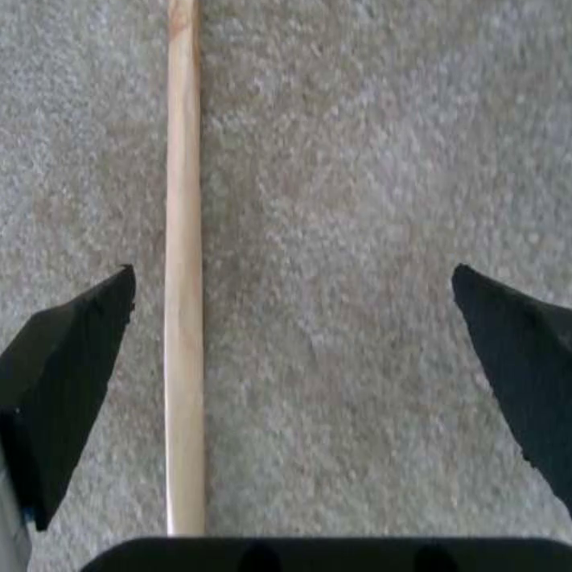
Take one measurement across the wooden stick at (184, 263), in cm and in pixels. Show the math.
Physical span: about 1.5 cm
Edge pixels: (165, 264), (201, 263)
Span in the image = sqrt((201 - 165)^2 + (264 - 263)^2) = 36 px
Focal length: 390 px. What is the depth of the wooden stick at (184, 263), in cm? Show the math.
Distance from the camera = focal length * physical span / span in the image = 390 * 1.5 / 36 = 16.2 cm
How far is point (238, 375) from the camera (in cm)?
16.2
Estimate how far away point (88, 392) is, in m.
0.096
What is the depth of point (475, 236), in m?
0.132
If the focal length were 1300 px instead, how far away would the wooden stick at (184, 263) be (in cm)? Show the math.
Distance from the camera = focal length * physical span / span in the image = 1300 * 1.5 / 36 = 54.2 cm
